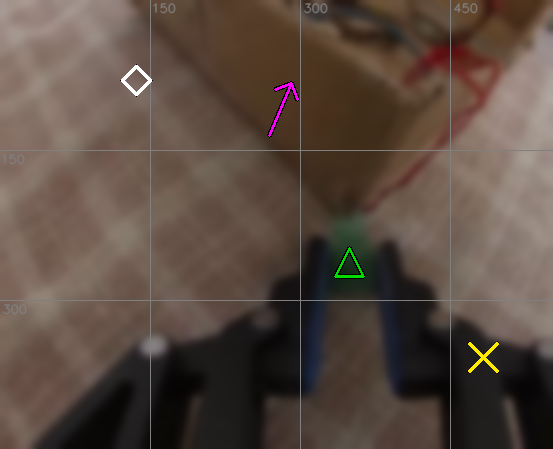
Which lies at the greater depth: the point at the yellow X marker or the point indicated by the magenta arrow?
The more distant is the point indicated by the magenta arrow.
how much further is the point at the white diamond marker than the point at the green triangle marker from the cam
Just about 27 millimetres.
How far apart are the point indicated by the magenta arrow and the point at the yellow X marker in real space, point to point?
Looks like 82 millimetres.
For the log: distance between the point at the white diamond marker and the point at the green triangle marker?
Around 116 millimetres.
